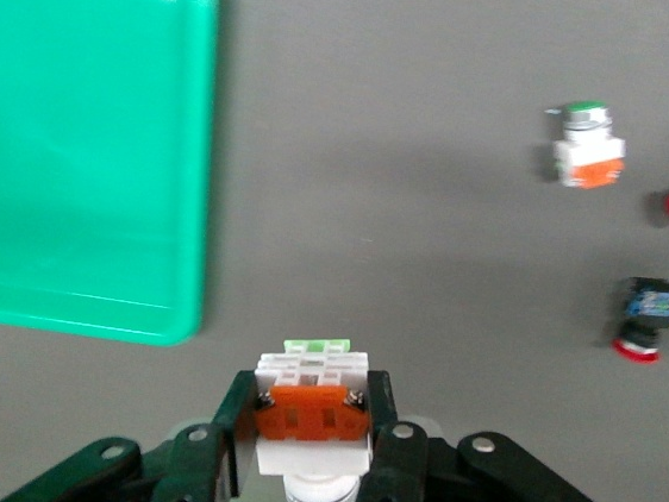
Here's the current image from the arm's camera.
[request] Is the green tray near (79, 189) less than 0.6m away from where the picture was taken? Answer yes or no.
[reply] yes
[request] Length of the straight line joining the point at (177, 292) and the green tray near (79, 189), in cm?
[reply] I get 12.0cm.
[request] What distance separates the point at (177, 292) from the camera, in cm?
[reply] It's about 41.7cm away.
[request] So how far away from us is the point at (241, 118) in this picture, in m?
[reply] Somewhere near 0.363m.
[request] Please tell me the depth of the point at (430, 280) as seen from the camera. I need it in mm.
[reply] Roughly 423mm from the viewpoint.
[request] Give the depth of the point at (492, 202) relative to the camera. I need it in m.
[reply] I'd say 0.389m.
